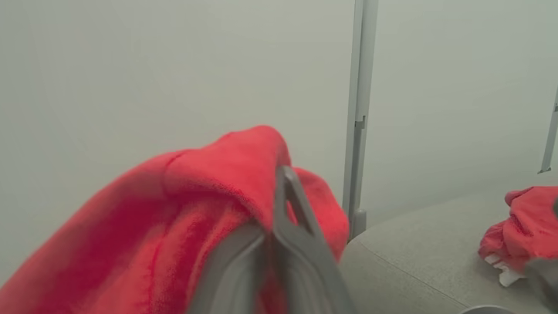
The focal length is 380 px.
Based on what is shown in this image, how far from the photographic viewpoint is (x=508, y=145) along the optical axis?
1367 mm

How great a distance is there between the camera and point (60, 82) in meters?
0.59

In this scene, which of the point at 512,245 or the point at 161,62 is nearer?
the point at 512,245

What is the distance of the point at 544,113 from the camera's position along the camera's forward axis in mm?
1437

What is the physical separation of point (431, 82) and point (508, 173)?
2.041 feet

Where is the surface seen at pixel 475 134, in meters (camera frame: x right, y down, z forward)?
(0.652, -0.075, 1.244)

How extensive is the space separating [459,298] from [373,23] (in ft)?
2.13

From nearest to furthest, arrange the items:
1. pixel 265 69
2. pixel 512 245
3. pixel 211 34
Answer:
pixel 512 245 < pixel 211 34 < pixel 265 69

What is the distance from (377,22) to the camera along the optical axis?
35.74 inches

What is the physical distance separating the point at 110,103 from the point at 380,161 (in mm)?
716

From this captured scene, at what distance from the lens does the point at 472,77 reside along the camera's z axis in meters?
1.15

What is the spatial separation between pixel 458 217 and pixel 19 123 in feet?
2.51

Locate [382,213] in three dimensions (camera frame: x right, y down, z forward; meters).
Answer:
(0.305, 0.165, 1.116)

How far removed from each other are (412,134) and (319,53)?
1.366 ft

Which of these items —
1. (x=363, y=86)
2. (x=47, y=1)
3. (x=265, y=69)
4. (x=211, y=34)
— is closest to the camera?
(x=47, y=1)

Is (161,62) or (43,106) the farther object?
(161,62)

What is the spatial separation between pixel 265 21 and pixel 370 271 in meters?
0.51

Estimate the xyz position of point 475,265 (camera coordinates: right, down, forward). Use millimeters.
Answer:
(288, 158, 551)

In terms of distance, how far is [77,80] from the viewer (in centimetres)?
60.0

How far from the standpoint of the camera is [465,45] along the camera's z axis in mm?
1093

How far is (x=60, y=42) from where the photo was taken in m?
0.57

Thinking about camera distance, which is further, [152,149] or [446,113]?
[446,113]

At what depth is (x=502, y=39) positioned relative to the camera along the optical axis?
1.17 metres
